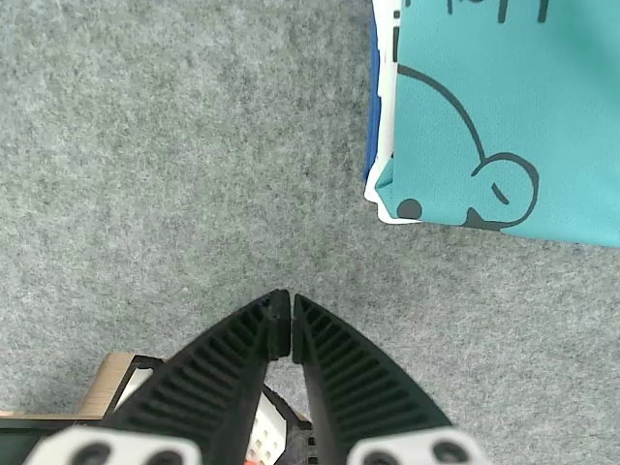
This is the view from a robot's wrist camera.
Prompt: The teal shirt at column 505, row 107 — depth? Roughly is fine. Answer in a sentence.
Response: That's 16 centimeters.

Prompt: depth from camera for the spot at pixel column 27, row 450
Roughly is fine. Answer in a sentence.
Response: That's 26 centimeters.

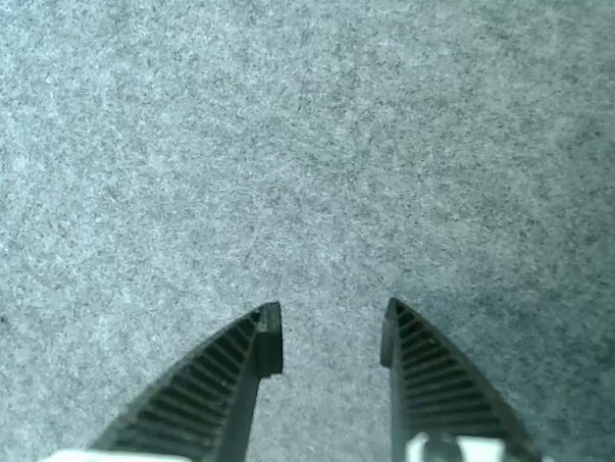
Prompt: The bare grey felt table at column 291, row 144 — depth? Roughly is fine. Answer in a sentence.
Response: That's 21 centimeters.

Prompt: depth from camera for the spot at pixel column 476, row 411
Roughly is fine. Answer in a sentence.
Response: That's 9 centimeters.

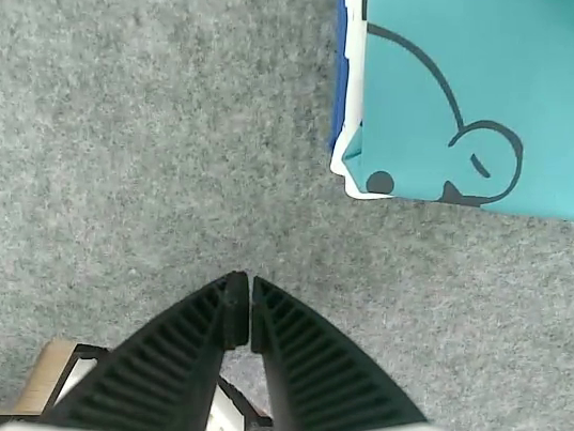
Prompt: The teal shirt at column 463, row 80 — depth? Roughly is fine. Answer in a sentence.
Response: That's 16 centimeters.

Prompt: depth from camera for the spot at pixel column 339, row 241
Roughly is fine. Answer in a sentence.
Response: That's 23 centimeters.

